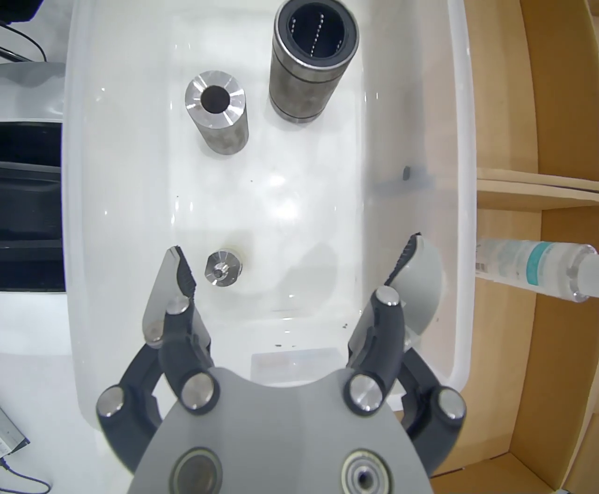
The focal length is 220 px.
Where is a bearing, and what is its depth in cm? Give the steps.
Pixel: (311, 61)
Edges: (271, 58), (349, 64)
Size in the image = sqrt((349 - 271)^2 + (64 - 58)^2) = 78 px
Actual size ≈ 4.8 cm
Distance = focal length * actual size / size in the image = 220 * 4.8 / 78 = 13.5 cm
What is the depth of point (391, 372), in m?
0.065
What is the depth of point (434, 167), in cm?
12.8
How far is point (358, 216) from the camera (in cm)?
20.5
